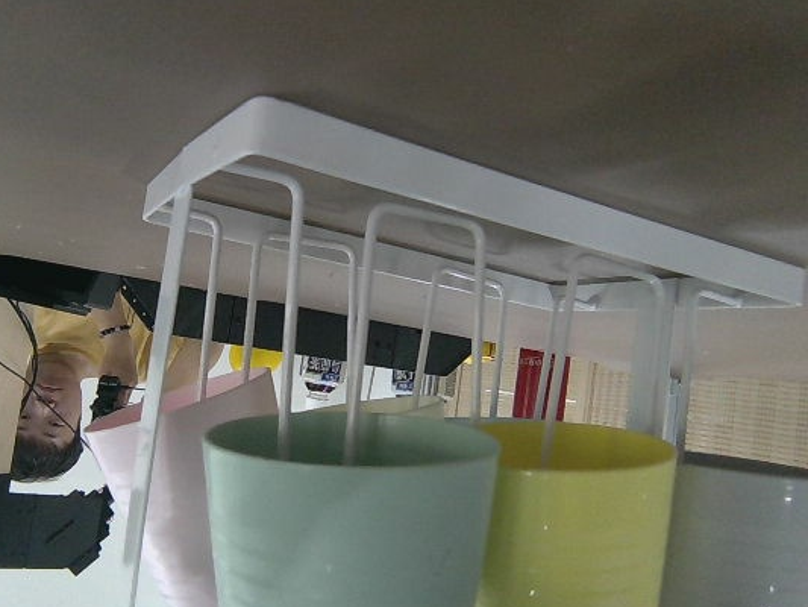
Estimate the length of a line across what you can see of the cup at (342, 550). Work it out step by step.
Real size ≈ 6.4 cm
Edges: (214, 550), (482, 550)
Size in pixels = 482 − 214 = 268 px
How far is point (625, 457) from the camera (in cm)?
23.2
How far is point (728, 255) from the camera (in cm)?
24.6
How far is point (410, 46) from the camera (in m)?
0.137
